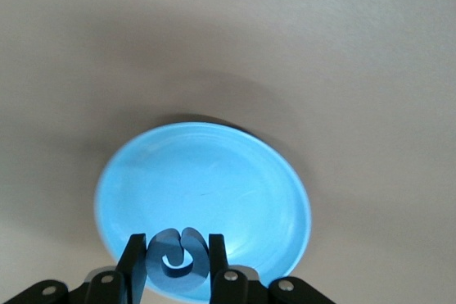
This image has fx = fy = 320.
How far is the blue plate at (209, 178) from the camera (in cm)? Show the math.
Physical size ~ 18.9 cm
Opposite edges: (100, 180), (310, 216)
Size in the image = sqrt((310 - 100)**2 + (216 - 180)**2) = 213 px
Depth = focal length * physical size / size in the image = 320 * 18.9 / 213 = 28.4 cm
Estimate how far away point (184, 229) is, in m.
0.163
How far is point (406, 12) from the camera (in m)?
0.232
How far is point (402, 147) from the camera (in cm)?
26.7
